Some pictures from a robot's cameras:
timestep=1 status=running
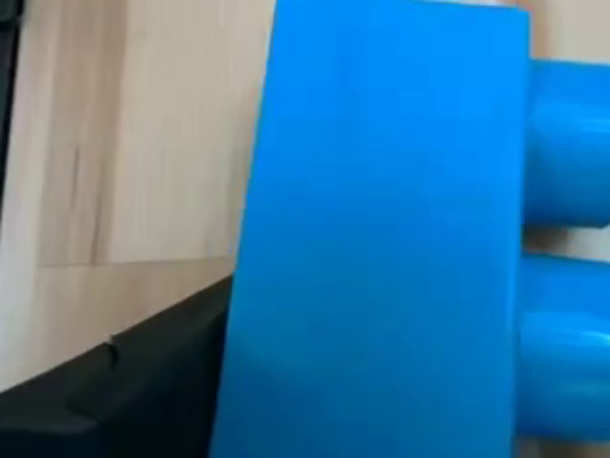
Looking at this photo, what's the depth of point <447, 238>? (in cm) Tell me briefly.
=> Around 8.0 cm.
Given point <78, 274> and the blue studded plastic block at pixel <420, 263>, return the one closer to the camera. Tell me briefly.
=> The blue studded plastic block at pixel <420, 263> is closer.
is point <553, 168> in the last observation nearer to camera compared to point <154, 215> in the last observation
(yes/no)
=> yes
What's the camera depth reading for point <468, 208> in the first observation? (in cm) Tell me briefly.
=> Looks like 8.0 cm.
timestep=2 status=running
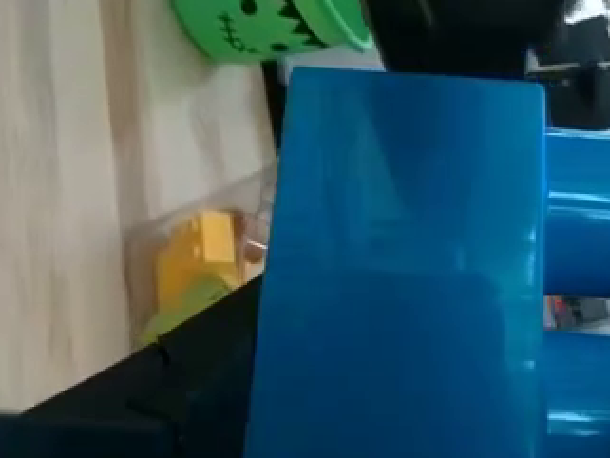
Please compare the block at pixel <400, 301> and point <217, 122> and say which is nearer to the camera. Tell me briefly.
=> The block at pixel <400, 301> is closest.
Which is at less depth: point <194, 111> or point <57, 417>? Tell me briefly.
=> Closer: point <57, 417>
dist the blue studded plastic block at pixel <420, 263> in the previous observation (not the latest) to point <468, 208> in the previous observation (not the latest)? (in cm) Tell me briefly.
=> Looks like 1.0 cm.
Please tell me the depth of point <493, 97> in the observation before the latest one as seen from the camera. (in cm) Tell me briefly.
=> About 8.2 cm.
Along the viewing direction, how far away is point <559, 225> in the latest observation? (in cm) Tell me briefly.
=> The depth is 8.1 cm.
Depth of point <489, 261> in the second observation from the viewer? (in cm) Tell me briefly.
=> Depth: 7.8 cm.
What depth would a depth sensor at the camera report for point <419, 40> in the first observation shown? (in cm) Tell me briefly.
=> It's 8.4 cm away.
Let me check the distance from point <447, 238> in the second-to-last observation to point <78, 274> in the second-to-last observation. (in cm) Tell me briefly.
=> Best guess: 6.8 cm.
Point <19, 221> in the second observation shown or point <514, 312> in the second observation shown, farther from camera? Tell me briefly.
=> Point <19, 221> in the second observation shown is farther.
